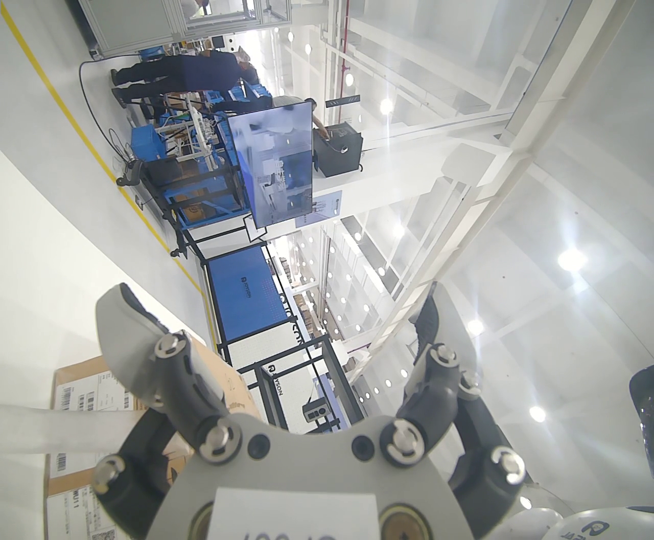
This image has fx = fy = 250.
(1) Identify the one closer to the camera: point (392,275) or point (513,289).
Solution: point (513,289)
(2) What depth would a depth sensor at the camera report for point (114,193), in m? Just the number.
Solution: 1.89
(3) How much depth separates point (470,63) from point (523,295), in m? Just the number.
Solution: 0.90
(4) What distance separates point (344,145) from point (523,295), in m? Just the number.
Solution: 3.90
(5) How much distance separates the camera from point (520,62), in m? Just the number.
Solution: 2.69
